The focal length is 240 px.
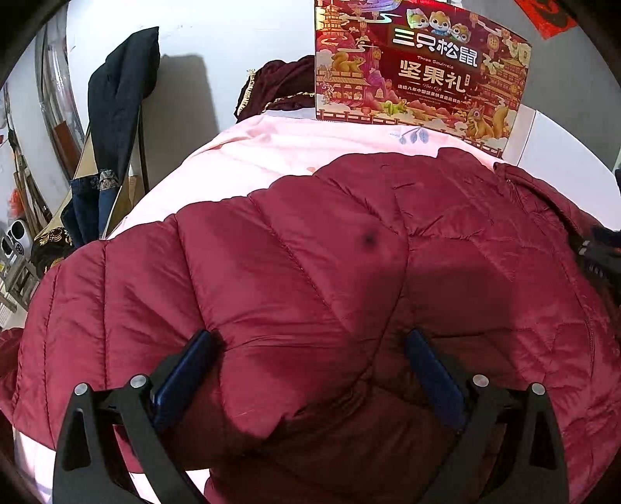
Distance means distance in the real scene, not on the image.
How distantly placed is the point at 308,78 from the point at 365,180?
446mm

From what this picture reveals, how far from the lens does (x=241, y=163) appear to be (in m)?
0.25

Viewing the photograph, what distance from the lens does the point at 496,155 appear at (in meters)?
0.35

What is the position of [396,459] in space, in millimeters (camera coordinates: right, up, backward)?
(35, -81, -70)

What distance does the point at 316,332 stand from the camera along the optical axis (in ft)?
0.34

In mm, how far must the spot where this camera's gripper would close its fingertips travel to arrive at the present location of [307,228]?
58

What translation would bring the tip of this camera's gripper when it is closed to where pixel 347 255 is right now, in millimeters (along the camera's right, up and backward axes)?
(20, 40, -1)

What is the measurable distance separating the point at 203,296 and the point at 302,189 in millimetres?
102

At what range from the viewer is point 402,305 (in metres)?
0.12

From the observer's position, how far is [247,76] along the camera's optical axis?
19.37 inches

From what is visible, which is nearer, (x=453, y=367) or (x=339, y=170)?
(x=453, y=367)

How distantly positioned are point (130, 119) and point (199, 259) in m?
0.55

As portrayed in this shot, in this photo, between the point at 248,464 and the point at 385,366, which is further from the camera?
the point at 385,366

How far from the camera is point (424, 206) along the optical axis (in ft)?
0.50

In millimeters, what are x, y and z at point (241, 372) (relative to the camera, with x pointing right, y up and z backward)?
(-30, -46, -92)

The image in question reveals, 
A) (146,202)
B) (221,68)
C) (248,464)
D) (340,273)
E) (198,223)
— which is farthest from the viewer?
(221,68)

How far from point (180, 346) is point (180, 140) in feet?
2.85

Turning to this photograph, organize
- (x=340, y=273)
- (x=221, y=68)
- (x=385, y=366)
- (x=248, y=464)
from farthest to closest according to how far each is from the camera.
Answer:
(x=221, y=68)
(x=340, y=273)
(x=385, y=366)
(x=248, y=464)

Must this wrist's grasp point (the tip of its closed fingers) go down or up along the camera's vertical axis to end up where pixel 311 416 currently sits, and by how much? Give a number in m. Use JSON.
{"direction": "down", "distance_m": 0.024}

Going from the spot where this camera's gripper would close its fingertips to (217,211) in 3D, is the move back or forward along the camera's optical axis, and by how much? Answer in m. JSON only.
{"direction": "forward", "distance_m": 0.028}

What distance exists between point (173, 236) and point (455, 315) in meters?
0.18

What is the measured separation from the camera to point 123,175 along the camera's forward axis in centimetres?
42.7

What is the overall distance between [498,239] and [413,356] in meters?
0.12

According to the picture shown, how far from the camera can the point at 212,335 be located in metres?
0.10

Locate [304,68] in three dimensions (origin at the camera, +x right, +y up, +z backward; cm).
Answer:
(-1.5, 44.3, -40.6)

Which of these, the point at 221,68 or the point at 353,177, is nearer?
the point at 353,177

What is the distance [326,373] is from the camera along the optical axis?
9.1 cm
